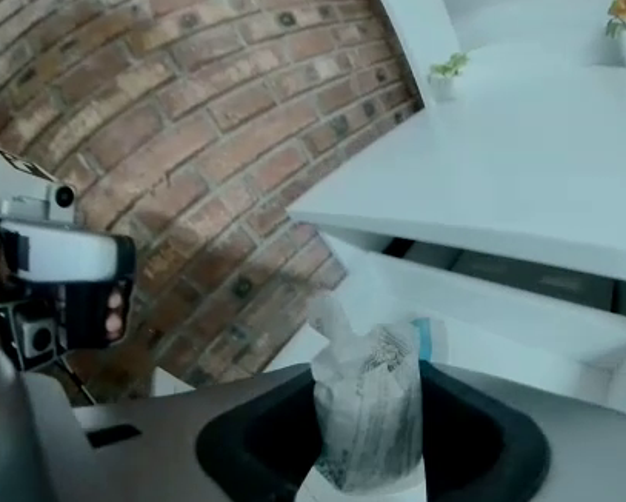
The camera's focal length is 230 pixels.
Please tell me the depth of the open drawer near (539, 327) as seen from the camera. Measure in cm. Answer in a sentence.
Along the camera's viewing axis, the open drawer near (539, 327) is 15.5 centimeters out.
